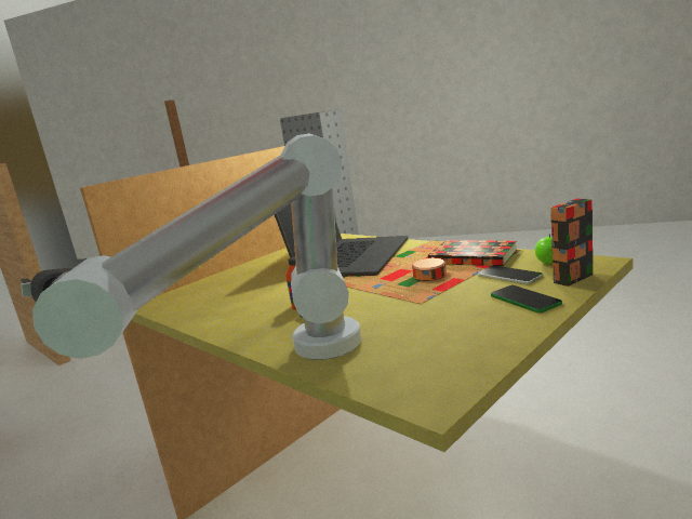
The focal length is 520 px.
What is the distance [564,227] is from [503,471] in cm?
93.0

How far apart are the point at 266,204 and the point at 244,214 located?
45 millimetres

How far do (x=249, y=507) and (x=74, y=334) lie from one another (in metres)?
1.255

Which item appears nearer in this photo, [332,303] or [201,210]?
[201,210]

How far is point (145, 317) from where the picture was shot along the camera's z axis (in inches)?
53.13

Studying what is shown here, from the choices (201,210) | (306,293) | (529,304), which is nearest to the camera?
(201,210)

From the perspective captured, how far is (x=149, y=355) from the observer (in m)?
1.518

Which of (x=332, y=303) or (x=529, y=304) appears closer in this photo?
(x=332, y=303)

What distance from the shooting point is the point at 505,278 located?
121.3 cm

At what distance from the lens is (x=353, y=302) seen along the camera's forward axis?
4.042 ft

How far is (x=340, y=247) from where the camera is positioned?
1.682m

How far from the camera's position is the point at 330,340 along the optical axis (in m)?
0.966

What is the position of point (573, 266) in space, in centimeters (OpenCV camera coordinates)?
(49.7, 1.5, 112.8)

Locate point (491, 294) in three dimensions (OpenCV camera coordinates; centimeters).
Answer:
(32.0, 7.7, 113.5)

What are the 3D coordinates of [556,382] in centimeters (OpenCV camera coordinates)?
(85.0, 49.6, 208.5)

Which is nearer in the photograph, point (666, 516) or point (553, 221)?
point (553, 221)

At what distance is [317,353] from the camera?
96.2cm

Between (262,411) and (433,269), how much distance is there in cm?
91.9

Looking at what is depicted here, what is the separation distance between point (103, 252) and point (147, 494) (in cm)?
93.1

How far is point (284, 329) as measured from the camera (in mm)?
1136

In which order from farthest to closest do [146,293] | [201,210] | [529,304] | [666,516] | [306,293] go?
[666,516] > [529,304] > [306,293] > [201,210] > [146,293]

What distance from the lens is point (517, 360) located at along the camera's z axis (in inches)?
33.96

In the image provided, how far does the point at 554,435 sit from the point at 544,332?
1.025 metres
